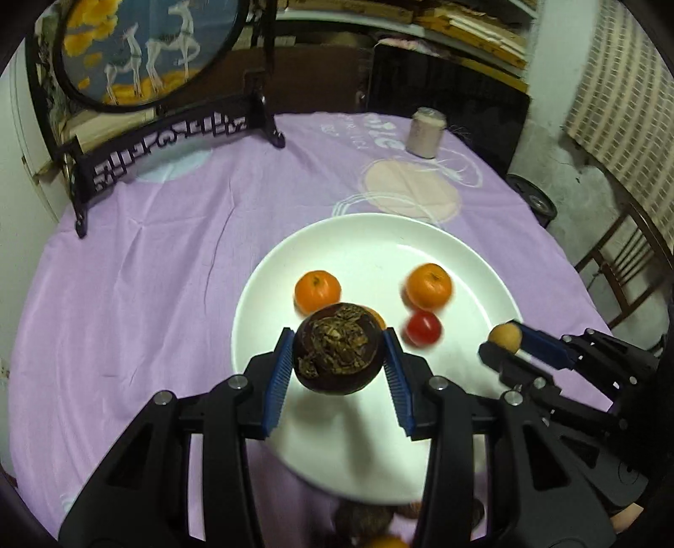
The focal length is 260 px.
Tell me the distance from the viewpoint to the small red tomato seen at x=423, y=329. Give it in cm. 19.4
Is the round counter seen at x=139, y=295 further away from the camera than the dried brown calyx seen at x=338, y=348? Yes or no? yes
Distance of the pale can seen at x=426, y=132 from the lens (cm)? 40.2
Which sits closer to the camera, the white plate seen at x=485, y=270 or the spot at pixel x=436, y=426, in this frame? spot at pixel x=436, y=426
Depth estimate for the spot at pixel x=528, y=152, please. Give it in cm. 114.5
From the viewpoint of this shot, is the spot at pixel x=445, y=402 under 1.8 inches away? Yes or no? no
